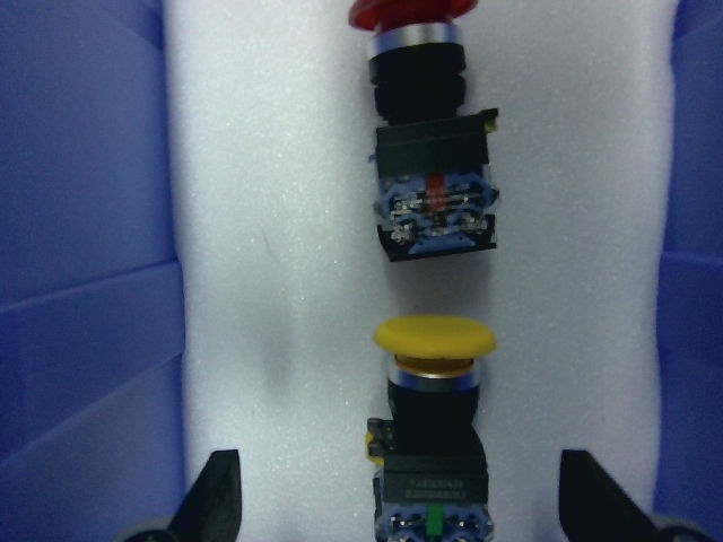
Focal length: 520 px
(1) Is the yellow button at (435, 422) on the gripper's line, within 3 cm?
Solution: Yes
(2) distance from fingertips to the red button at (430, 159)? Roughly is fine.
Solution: 9 cm
